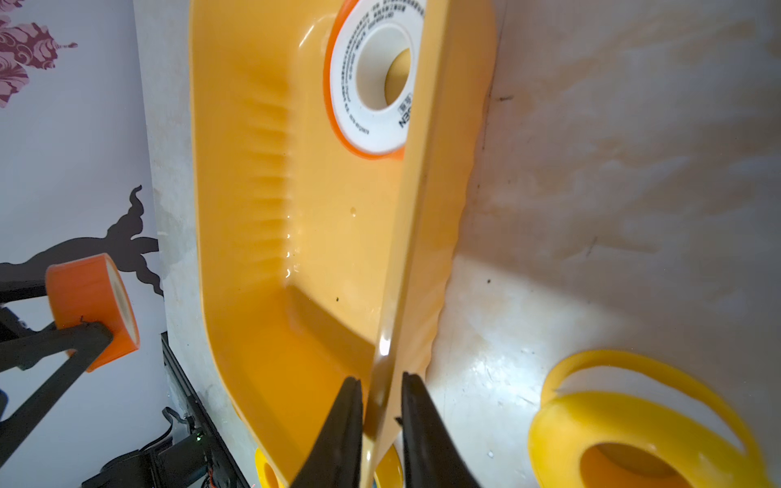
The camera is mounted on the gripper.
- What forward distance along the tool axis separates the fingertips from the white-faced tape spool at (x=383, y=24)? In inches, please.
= 3.4
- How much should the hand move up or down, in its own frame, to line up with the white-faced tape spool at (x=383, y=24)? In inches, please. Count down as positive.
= -4.4
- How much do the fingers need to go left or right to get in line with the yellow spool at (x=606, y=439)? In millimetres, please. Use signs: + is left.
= -68
